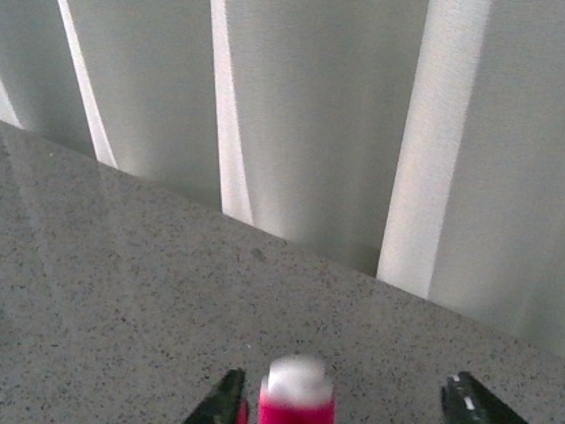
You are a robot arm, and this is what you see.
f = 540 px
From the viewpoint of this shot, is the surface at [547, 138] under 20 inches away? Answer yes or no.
yes

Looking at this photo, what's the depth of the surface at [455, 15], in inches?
9.7 inches

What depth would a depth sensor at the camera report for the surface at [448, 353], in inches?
12.5 inches

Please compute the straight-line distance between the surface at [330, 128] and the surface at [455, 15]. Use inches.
5.6 inches

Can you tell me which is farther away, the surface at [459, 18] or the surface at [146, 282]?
the surface at [146, 282]

